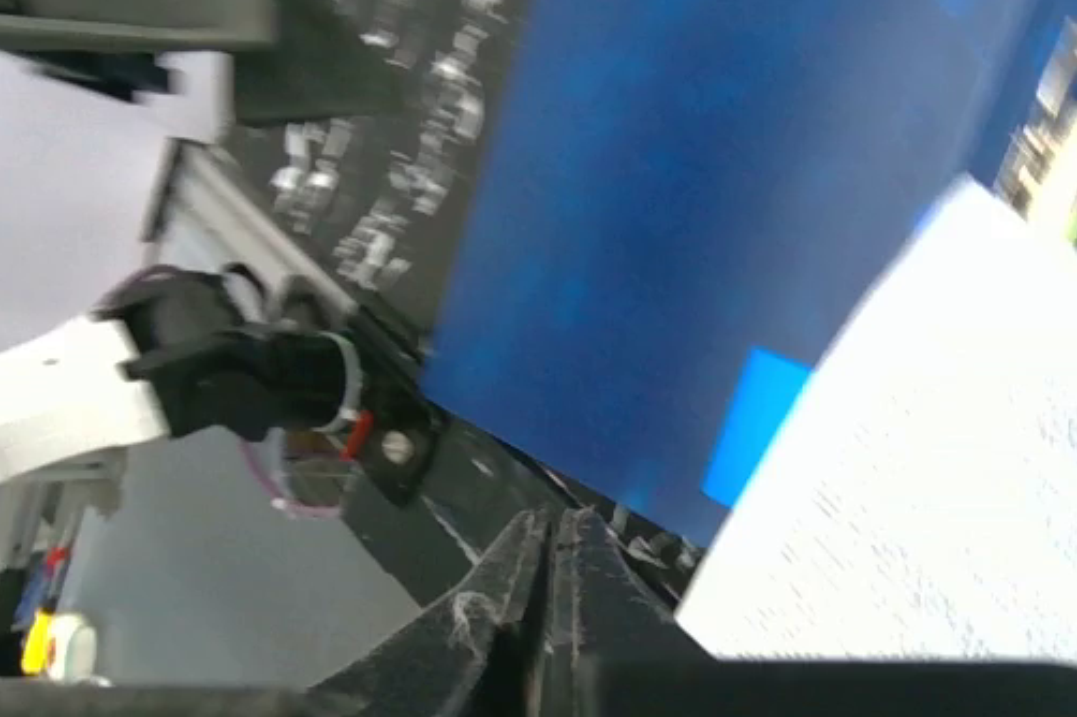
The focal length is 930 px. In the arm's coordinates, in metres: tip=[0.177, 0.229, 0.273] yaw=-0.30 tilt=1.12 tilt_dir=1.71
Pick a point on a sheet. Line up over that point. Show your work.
Sheet: at (1035, 494)
Where the gripper would land: (1024, 503)
Error right in the picture: about 0.003 m
Error up in the picture: about 0.003 m
Picture right, in the arm's axes = (cos(yaw), sin(yaw)) = (cos(-0.30), sin(-0.30)) = (0.955, -0.296)
Picture up, in the arm's axes = (-sin(yaw), cos(yaw)) = (0.296, 0.955)
Move = error right * picture right + error up * picture up = 0.003 * (0.955, -0.296) + 0.003 * (0.296, 0.955) = (0.004, 0.002) m
Target = tip + move = (0.177, 0.229) + (0.004, 0.002) = (0.181, 0.231) m
Length of the move = sqrt(0.004^2 + 0.002^2) = 0.004 m
Already lined up (within 0.02 m)? 0.004 < 0.02, so yes
